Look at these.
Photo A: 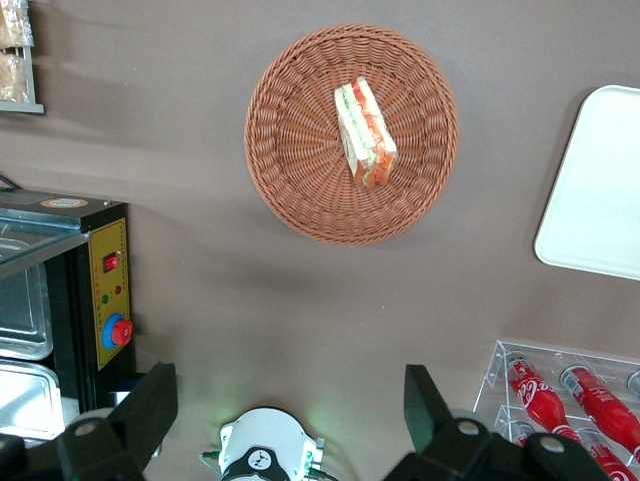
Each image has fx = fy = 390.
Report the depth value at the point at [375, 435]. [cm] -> 74.5 centimetres
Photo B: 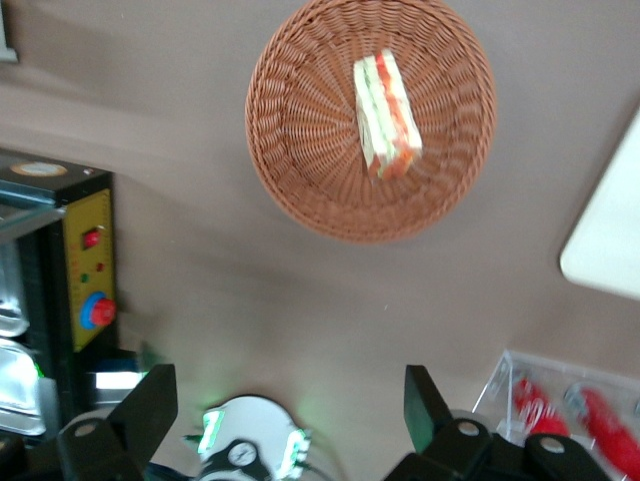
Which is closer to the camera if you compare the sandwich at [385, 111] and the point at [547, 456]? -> the point at [547, 456]
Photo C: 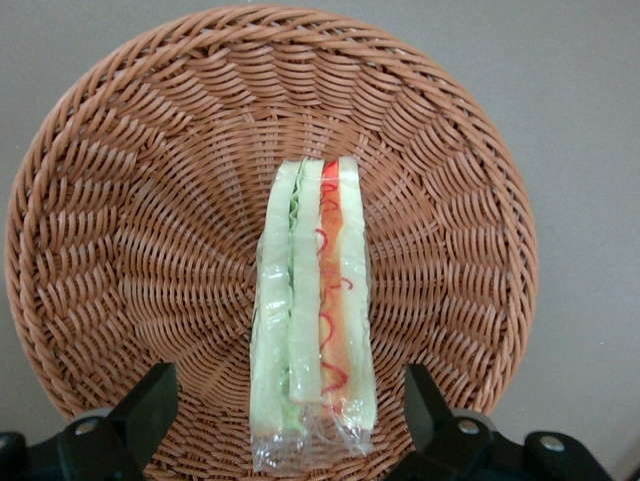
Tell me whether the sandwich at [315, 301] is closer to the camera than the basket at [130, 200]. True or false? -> true
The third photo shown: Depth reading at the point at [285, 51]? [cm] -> 19.7 centimetres
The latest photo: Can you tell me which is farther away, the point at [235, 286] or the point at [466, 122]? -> the point at [235, 286]
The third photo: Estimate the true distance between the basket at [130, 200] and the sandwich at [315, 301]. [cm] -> 15.6 centimetres
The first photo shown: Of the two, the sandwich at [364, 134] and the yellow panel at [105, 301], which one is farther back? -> the yellow panel
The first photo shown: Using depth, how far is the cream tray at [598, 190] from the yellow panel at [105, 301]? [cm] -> 77.2 centimetres
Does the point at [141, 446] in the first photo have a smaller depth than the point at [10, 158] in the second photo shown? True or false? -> true
